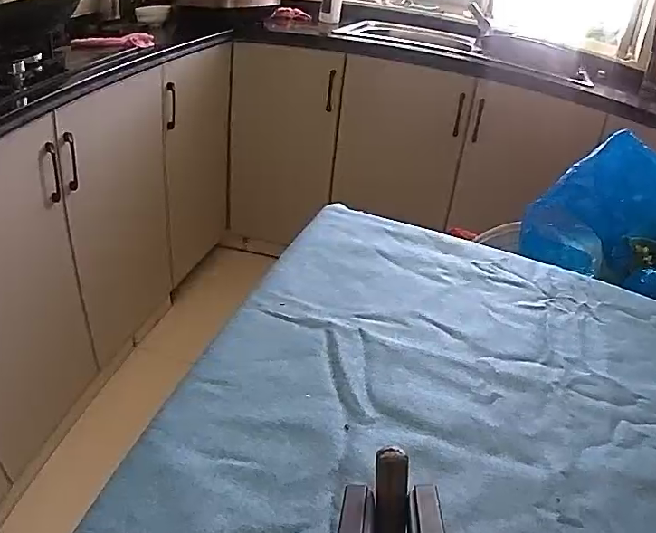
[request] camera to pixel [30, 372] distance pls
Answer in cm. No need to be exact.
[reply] Around 106 cm.
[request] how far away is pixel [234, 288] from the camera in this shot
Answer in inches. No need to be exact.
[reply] Around 70 in.
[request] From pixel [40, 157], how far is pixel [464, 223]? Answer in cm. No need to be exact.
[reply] Around 118 cm.
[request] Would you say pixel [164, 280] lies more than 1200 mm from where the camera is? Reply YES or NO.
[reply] YES.
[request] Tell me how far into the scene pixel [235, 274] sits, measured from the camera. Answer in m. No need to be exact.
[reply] Around 1.85 m.
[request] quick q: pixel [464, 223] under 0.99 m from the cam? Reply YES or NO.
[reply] NO.
